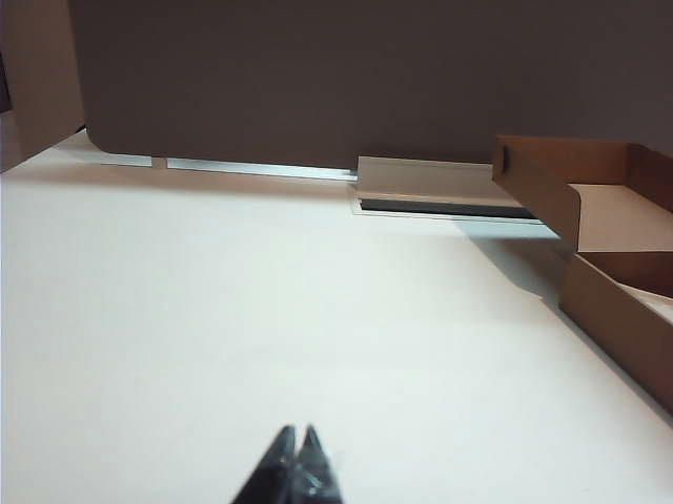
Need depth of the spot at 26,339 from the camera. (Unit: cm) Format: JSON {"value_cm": 36.6}
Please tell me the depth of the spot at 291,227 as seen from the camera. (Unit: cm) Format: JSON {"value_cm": 60.5}
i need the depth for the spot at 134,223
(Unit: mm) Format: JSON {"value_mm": 574}
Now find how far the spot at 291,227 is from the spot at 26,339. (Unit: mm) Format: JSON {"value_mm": 312}
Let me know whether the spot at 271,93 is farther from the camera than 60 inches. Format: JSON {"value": false}
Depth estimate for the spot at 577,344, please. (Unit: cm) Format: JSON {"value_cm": 42.5}
